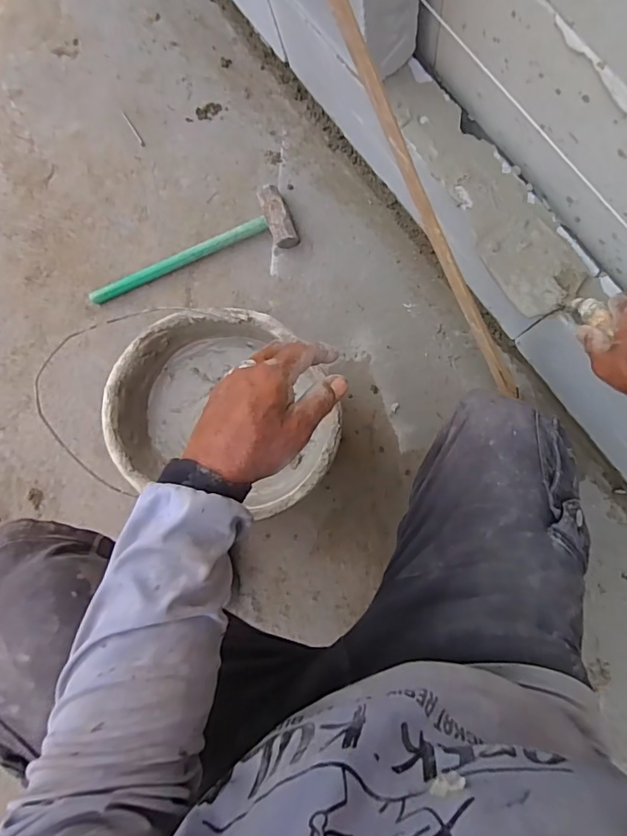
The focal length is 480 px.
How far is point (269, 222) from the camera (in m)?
0.782
